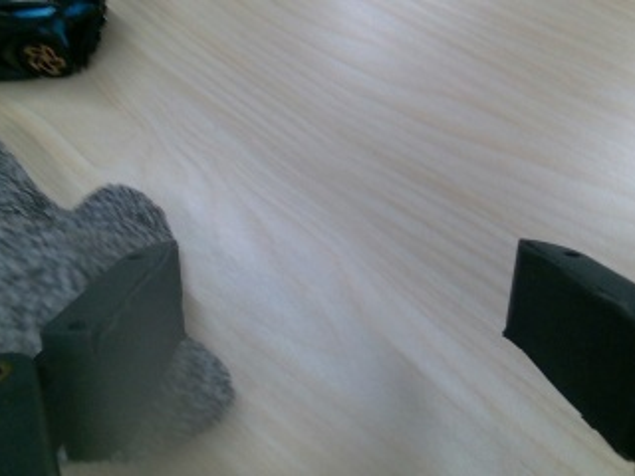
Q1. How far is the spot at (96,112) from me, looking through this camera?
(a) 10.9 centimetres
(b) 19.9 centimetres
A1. (b) 19.9 centimetres

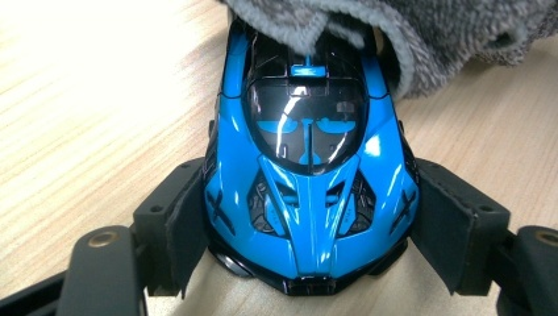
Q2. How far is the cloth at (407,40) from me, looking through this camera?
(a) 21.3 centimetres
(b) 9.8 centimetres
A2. (b) 9.8 centimetres

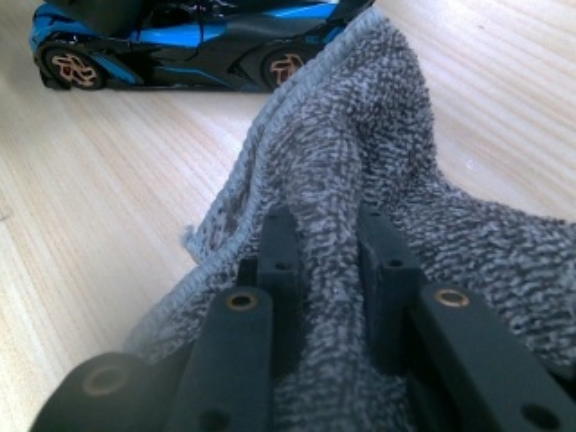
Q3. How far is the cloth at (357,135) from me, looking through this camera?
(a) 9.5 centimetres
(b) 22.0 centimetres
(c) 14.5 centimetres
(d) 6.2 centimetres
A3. (a) 9.5 centimetres

